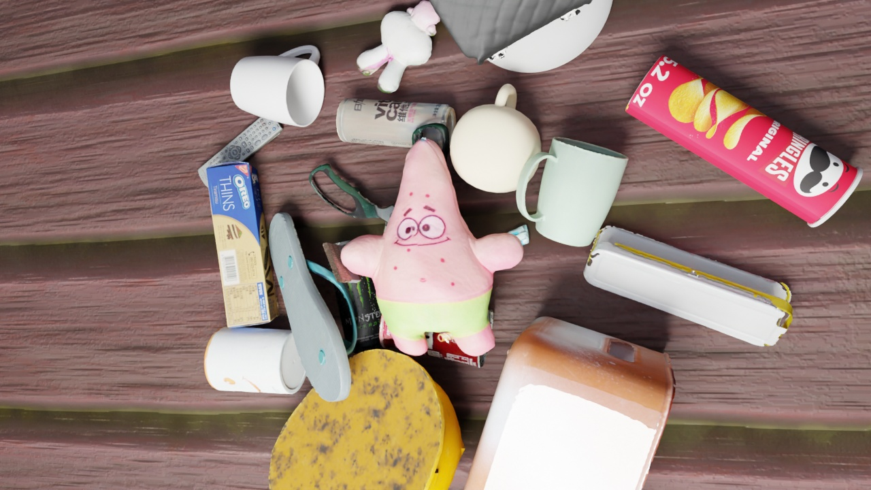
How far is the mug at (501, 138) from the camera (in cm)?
69.1
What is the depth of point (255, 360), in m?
0.761
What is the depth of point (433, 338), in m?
0.701
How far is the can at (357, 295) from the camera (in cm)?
77.3
